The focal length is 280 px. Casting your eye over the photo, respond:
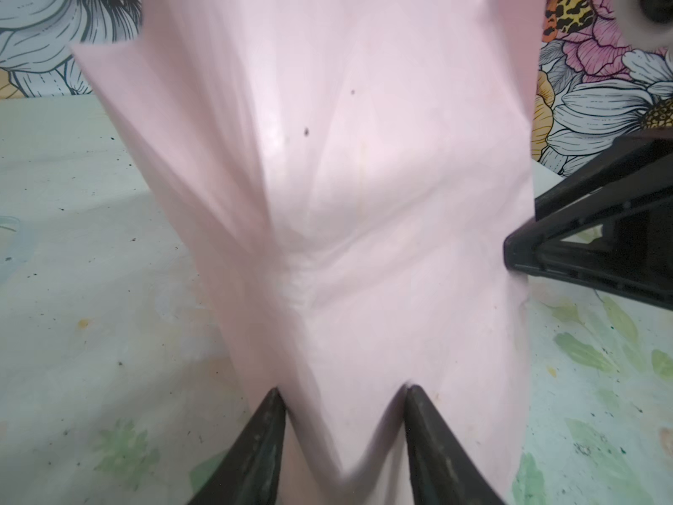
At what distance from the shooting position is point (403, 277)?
0.085 metres

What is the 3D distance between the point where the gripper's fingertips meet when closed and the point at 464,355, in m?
0.056

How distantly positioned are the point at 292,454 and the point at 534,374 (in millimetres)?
227

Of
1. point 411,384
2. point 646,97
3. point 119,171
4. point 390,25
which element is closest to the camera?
point 390,25

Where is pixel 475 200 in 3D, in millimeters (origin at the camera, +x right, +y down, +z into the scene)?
(56, -20, 112)

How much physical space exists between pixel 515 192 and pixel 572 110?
0.560 metres

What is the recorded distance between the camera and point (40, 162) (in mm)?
272

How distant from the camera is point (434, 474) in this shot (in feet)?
0.233

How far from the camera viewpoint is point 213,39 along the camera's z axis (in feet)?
0.163

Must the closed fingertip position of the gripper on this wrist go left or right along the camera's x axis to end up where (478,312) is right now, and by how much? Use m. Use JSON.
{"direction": "right", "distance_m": 0.061}

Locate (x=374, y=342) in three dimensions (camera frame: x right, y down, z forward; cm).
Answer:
(1.1, 2.5, 8.3)

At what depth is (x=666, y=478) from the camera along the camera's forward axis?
0.197m

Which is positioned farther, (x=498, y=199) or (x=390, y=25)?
(x=498, y=199)

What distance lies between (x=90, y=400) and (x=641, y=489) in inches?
13.87

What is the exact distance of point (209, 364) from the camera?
18.9cm

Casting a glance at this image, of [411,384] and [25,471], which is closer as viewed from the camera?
[411,384]

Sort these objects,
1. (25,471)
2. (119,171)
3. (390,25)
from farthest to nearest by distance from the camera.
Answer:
(119,171) → (25,471) → (390,25)

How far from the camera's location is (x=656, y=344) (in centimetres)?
27.6

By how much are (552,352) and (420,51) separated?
272mm

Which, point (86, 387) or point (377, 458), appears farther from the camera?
point (86, 387)

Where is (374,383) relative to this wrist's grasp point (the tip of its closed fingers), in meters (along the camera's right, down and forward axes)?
(0.009, -0.012, -0.011)

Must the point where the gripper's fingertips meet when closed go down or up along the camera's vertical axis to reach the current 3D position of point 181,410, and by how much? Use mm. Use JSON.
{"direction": "down", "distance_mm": 37}

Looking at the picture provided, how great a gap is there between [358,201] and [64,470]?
0.637 ft

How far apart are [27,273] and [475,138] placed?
0.947 feet

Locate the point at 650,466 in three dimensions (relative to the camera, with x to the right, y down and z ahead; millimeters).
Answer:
(226, 143, 200)

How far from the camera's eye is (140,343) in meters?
0.189

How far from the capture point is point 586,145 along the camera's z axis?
19.81 inches
